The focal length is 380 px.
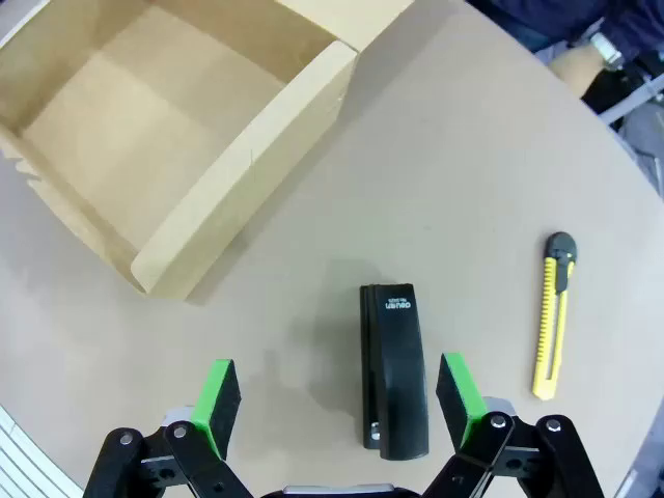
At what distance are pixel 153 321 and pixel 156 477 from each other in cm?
18.2

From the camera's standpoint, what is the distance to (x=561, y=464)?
7.3 cm

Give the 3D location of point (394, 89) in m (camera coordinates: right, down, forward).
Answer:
(0.054, -0.146, 0.304)

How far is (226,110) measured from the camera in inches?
10.87

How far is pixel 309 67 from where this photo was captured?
0.637ft

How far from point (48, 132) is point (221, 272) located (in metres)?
0.208

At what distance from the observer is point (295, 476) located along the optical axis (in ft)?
0.812

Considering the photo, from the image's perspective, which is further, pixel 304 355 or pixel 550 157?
pixel 550 157

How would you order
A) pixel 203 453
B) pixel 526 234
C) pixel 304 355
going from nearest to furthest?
1. pixel 203 453
2. pixel 304 355
3. pixel 526 234

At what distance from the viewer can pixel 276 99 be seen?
187mm

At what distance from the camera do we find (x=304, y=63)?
25.3 cm

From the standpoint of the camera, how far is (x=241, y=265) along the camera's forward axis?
262 millimetres

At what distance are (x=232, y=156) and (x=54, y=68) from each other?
23.3cm

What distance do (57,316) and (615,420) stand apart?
543 millimetres

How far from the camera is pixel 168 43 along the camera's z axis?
0.277 meters

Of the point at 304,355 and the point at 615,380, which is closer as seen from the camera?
the point at 304,355

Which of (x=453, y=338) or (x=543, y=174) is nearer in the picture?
(x=453, y=338)

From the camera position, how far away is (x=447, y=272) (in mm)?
287

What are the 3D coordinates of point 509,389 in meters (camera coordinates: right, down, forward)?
(0.150, 0.112, 0.283)

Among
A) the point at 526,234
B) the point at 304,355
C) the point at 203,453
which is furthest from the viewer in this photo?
the point at 526,234

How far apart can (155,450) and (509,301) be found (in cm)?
28.7

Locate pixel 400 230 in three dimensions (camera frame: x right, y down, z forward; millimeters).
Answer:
(52, -20, 285)

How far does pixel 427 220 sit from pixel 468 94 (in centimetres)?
13.6
